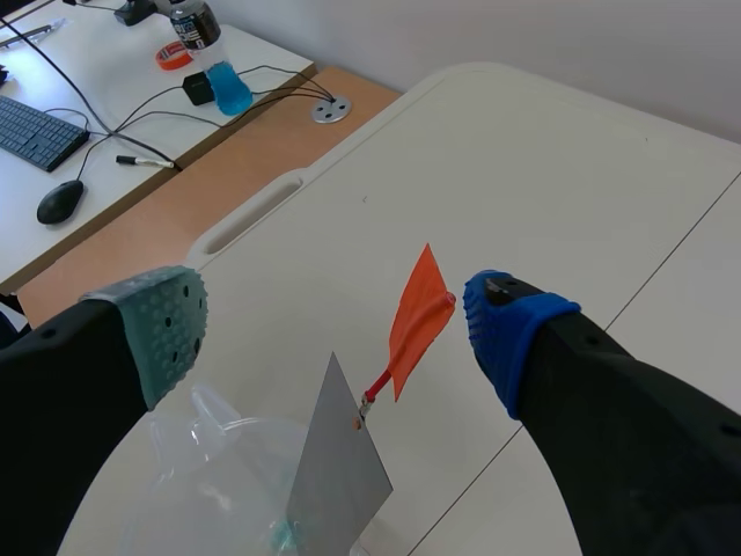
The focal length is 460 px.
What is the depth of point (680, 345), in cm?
25.6
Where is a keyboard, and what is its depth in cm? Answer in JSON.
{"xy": [31, 133], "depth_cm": 97.1}
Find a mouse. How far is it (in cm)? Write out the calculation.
Location: (58, 205)
Endpoints: (41, 222), (81, 182)
Apparent size = √((81 - 41)² + (222 - 182)²) = 57 px
True size ≈ 9.9 cm
Distance = focal length · true size / apparent size = 460 · 9.9 / 57 = 79.9 cm
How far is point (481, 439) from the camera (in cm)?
25.1
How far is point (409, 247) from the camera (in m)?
0.336
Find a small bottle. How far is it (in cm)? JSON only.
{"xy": [210, 46], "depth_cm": 77.5}
